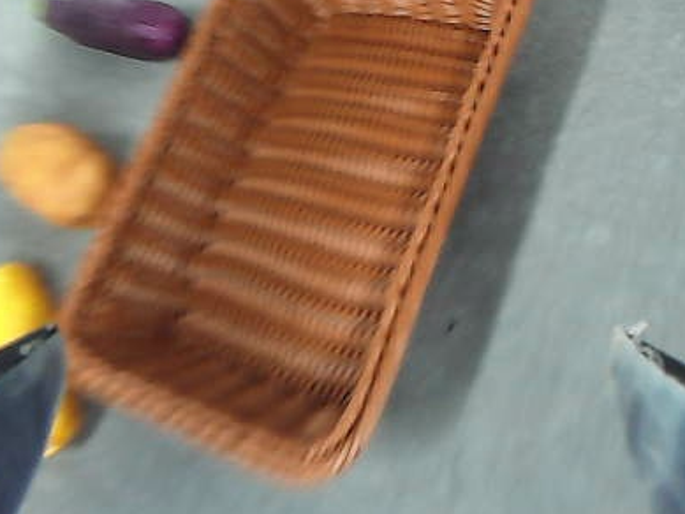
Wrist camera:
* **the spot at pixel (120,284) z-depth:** 17.1 inches
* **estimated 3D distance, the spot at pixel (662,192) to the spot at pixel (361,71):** 7.5 inches
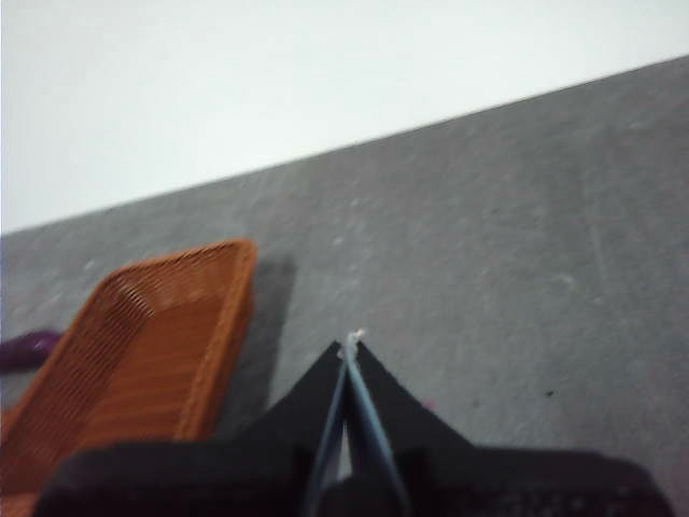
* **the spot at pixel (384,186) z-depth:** 25.6 inches
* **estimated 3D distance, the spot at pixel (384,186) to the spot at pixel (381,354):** 11.4 inches
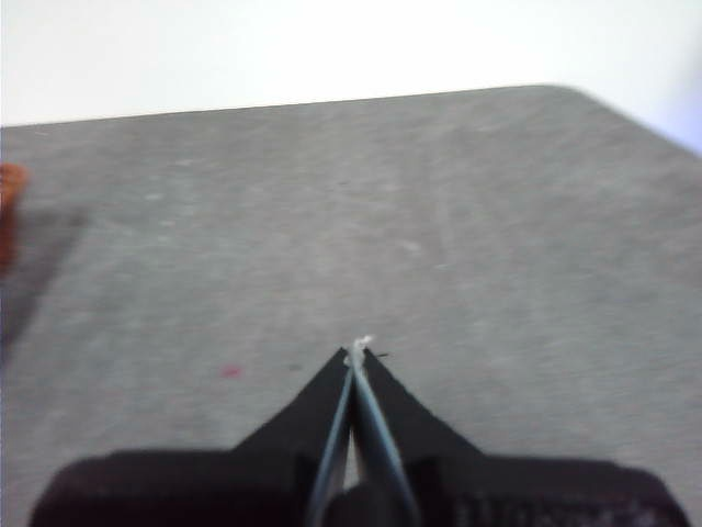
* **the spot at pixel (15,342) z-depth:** 12.2 inches
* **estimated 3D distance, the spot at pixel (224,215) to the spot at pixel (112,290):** 4.8 inches
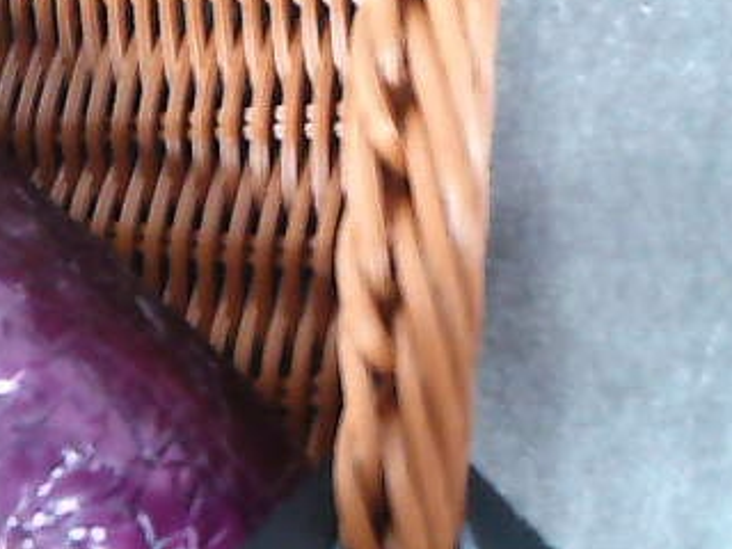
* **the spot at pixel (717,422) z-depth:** 6.2 inches
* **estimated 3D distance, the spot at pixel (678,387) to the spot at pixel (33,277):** 3.9 inches
